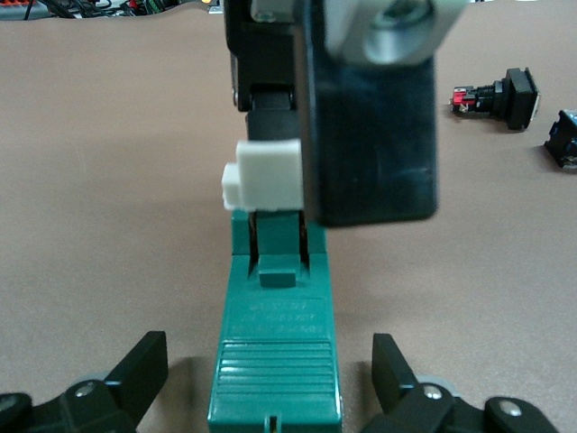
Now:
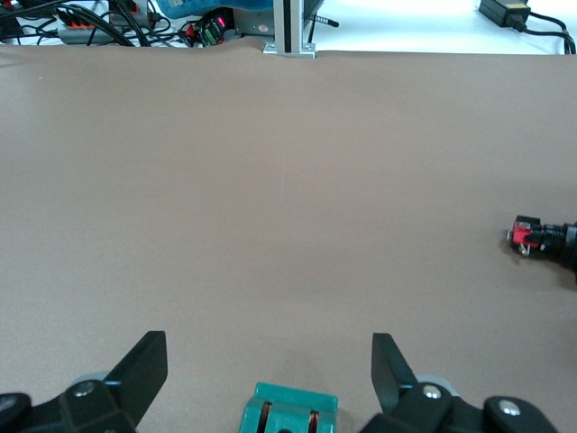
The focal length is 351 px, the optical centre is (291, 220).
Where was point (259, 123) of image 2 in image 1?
[213, 59]
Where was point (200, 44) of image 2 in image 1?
[145, 15]
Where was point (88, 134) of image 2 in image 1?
[39, 80]
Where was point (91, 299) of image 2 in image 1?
[63, 188]
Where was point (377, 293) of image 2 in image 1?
hidden
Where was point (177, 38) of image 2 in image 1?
[121, 12]
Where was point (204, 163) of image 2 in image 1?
[163, 89]
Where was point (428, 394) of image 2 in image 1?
on the gripper
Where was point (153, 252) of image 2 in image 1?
[123, 150]
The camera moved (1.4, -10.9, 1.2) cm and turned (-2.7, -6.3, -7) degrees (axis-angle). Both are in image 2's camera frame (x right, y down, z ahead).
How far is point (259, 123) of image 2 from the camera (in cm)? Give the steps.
Same point in image 1: (213, 59)
Lens distortion: small
Corrected for the turn = (213, 59) rotated by (2.7, 6.3, 7) degrees = (272, 35)
Disparity in y = 35 - 123 = -88 px
Pixels from centre = 35 - 220 = -185 px
Depth = (focal length * move down - pixels from centre * move ahead) / disparity = (351 * (-10.9) - (-185) * 1.2) / (-88) = (-3825.9 - (-222)) / (-88) = -3603.9 / (-88) = 41.0 cm
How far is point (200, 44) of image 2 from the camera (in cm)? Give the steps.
Same point in image 1: (145, 15)
Lens distortion: small
Corrected for the turn = (145, 15) rotated by (2.7, 6.3, 7) degrees = (211, -14)
Disparity in y = -14 - 44 = -58 px
Pixels from centre = -14 - 220 = -234 px
Depth = (focal length * move down - pixels from centre * move ahead) / disparity = (351 * (-10.9) - (-234) * 1.2) / (-58) = (-3825.9 - (-280.8)) / (-58) = -3545.1 / (-58) = 61.1 cm
